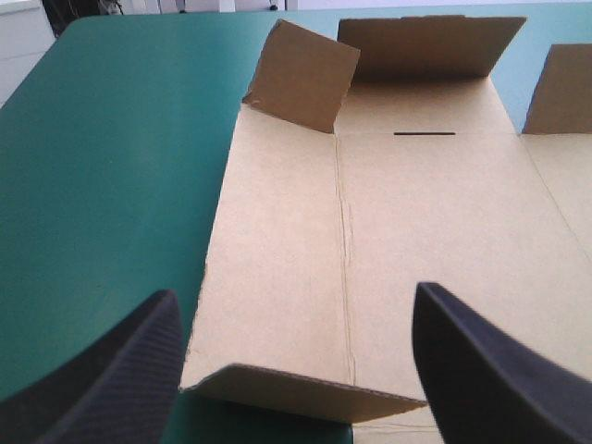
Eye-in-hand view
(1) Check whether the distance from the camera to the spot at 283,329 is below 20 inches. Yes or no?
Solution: Yes.
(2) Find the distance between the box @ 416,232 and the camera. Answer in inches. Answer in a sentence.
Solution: It's 14.0 inches away.
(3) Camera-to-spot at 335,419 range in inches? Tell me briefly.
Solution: Depth: 9.8 inches.
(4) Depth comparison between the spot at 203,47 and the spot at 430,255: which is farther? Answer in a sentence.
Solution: The spot at 203,47 is the more distant one.
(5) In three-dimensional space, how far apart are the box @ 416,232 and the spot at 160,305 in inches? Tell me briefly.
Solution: approx 11.1 inches
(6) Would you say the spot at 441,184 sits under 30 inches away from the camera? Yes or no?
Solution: Yes.
